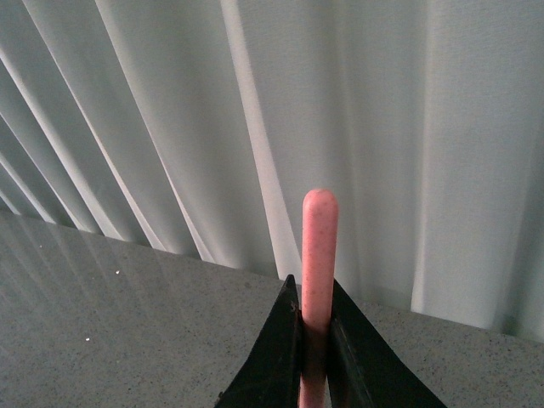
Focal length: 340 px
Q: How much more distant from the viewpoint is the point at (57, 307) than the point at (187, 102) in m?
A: 0.174 meters
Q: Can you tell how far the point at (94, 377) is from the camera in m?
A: 0.435 meters
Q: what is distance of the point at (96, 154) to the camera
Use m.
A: 0.571 meters
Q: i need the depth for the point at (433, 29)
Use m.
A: 0.234 meters
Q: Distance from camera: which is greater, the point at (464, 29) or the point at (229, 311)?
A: the point at (229, 311)
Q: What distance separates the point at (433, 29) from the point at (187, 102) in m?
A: 0.272 meters
